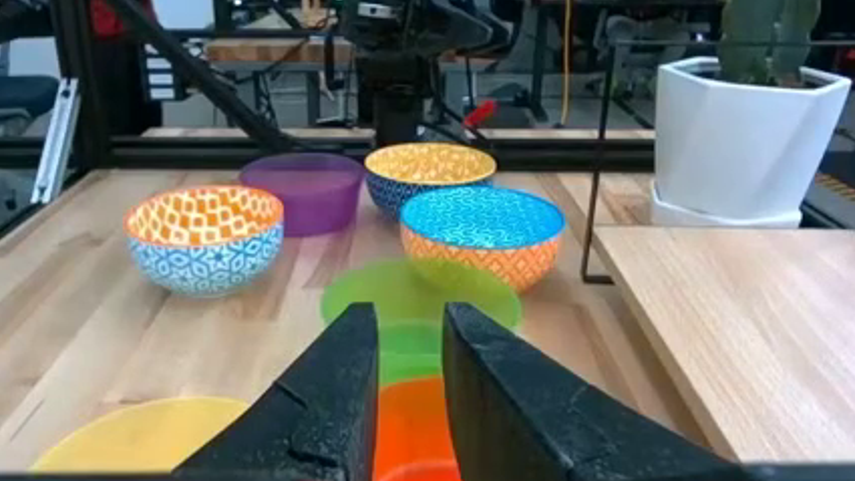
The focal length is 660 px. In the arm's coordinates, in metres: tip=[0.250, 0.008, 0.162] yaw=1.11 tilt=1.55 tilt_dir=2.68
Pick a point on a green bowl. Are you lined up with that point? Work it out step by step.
Green bowl: at (407, 286)
Spot straight below the gripper: below the picture
Error right in the picture ≈ 0.021 m
Error up in the picture ≈ 0.305 m
Picture right, in the arm's axes = (cos(yaw), sin(yaw)) = (cos(1.11), sin(1.11)) = (0.445, 0.896)
Picture up, in the arm's axes = (-sin(yaw), cos(yaw)) = (-0.896, 0.445)
Move = error right * picture right + error up * picture up = 0.021 * (0.445, 0.896) + 0.305 * (-0.896, 0.445) = (-0.264, 0.155) m
Goal = tip + move = (0.250, 0.008) + (-0.264, 0.155) = (-0.014, 0.163) m
Length of the move = sqrt((-0.264)^2 + 0.155^2) = 0.306 m
Lined up (within 0.02 m)? 0.306 >= 0.02, so no
